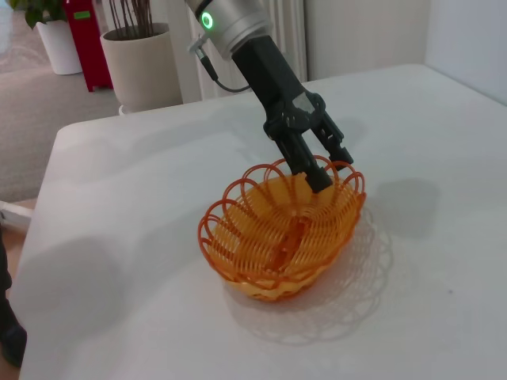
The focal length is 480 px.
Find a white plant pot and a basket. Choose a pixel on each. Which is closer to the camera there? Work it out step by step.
White plant pot: pixel (55, 33), depth ≈ 277.6 cm
Basket: pixel (270, 239), depth ≈ 39.9 cm
Depths: 39.9 < 277.6
Closer to the camera: basket
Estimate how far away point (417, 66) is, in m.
0.79
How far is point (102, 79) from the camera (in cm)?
269.5
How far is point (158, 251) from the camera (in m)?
0.43
